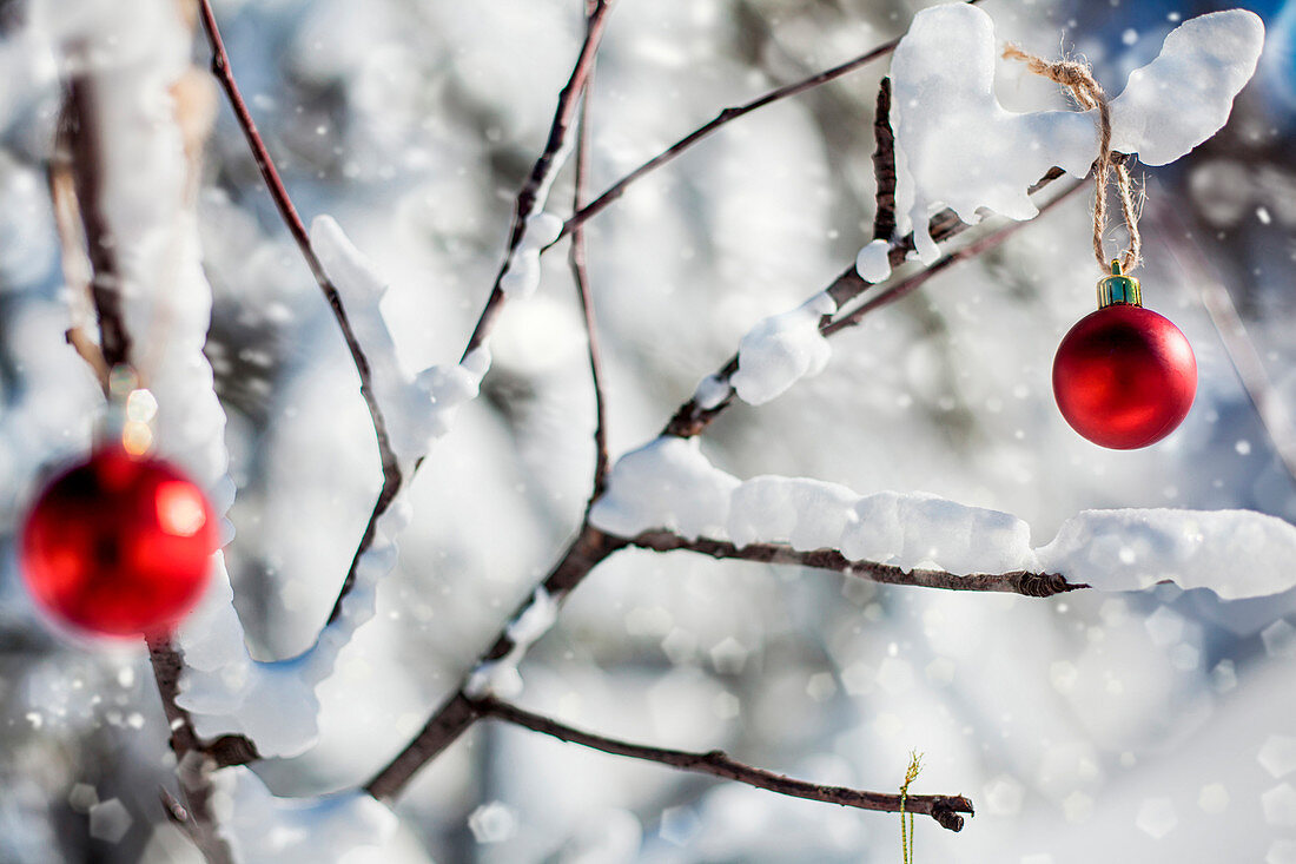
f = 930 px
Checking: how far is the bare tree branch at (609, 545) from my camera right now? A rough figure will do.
28 cm
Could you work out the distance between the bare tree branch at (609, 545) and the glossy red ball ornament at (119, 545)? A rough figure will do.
13 cm
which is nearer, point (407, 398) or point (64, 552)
point (64, 552)
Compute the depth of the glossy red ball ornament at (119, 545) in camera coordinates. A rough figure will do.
19 cm
